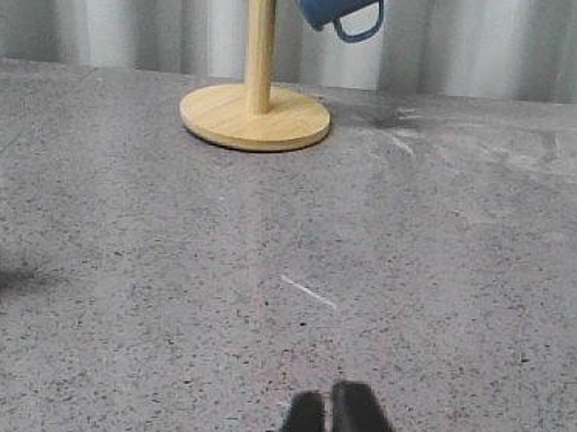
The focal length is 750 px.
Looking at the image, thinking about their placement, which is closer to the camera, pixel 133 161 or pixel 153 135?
pixel 133 161

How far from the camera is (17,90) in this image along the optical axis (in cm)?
68.8

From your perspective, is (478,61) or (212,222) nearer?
(212,222)

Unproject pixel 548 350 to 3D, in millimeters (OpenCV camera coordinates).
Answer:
(131, 68, 372)

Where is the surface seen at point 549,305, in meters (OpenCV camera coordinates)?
(0.144, 0.049, 0.409)

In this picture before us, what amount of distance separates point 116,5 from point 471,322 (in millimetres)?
514

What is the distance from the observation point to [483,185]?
55.4cm

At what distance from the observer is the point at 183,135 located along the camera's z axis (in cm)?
61.2

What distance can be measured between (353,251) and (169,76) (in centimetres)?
36.8

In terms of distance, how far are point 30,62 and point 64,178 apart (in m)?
0.28

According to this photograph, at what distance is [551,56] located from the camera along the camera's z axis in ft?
2.48

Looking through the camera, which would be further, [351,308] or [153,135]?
[153,135]

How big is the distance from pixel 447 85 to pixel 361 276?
40.1cm

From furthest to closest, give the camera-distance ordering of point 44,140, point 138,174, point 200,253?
point 44,140 > point 138,174 > point 200,253

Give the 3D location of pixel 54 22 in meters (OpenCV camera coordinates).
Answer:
(-0.232, -0.193, 0.785)

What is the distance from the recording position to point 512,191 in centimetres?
54.8

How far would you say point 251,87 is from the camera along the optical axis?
616 millimetres

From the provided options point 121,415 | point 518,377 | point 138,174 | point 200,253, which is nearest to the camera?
point 121,415

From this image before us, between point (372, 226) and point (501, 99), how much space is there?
0.33 meters

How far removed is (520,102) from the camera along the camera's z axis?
0.74 m

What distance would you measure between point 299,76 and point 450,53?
154 mm

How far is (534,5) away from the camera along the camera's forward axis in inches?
28.34

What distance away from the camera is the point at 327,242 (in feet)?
1.52
